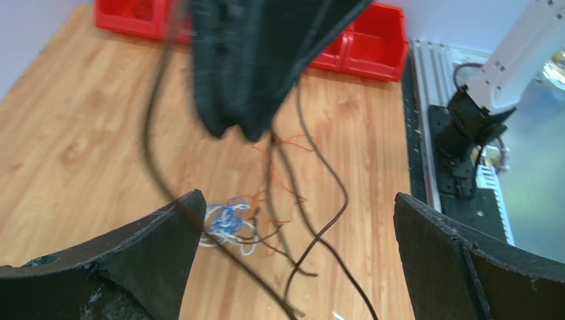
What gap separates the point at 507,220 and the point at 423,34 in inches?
18.04

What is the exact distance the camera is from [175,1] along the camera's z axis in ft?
2.18

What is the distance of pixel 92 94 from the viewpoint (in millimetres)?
597

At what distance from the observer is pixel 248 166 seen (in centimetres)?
54.9

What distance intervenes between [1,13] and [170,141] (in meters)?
0.33

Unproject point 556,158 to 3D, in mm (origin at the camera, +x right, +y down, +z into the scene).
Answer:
(539, -4, 613)

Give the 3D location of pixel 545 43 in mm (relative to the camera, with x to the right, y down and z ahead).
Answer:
(310, -138, 369)

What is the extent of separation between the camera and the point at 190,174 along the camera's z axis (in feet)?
1.74

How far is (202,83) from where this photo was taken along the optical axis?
7.3 centimetres

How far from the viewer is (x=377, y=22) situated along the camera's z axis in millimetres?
729

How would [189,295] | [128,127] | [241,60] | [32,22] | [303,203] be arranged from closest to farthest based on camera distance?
1. [241,60]
2. [189,295]
3. [303,203]
4. [128,127]
5. [32,22]

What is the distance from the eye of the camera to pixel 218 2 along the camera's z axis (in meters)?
0.07

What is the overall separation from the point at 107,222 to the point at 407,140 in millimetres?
514

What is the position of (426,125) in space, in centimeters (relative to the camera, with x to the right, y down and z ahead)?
(28.3, -6.7, 63.1)

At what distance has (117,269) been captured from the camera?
0.08 m

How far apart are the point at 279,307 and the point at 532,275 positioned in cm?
41.7

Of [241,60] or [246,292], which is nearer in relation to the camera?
[241,60]

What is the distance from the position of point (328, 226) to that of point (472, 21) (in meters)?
0.58

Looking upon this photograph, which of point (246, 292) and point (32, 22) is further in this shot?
point (32, 22)

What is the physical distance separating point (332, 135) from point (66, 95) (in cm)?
47.2

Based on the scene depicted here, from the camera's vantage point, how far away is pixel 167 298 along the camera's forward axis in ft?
0.36

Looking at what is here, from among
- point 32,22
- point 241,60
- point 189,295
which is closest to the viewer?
point 241,60

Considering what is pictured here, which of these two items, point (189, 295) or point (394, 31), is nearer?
point (189, 295)
